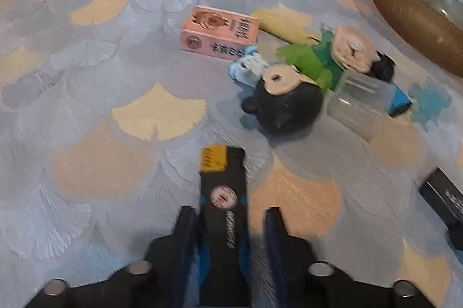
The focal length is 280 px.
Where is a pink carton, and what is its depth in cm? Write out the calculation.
Position in the image: (218, 35)
Edge pixels: (181, 26), (256, 41)
Apparent span = √((256 - 181)² + (41 - 26)²) = 76 px
Physical span ≈ 5.5 cm
Depth = focal length · physical span / apparent span = 280 · 5.5 / 76 = 20.3 cm
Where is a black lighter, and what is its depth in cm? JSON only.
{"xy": [225, 217], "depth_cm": 12.0}
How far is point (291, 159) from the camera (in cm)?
15.8
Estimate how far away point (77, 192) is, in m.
0.125
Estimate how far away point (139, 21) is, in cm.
21.6
